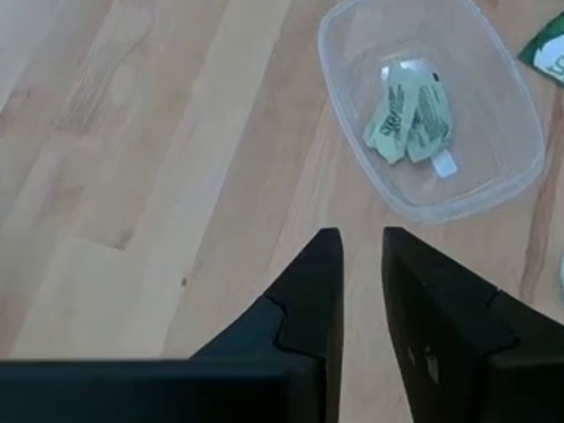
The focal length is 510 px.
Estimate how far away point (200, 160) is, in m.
0.340
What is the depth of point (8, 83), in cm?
38.7
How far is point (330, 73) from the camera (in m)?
0.346
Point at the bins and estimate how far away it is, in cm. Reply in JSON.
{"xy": [472, 78], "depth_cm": 33.0}
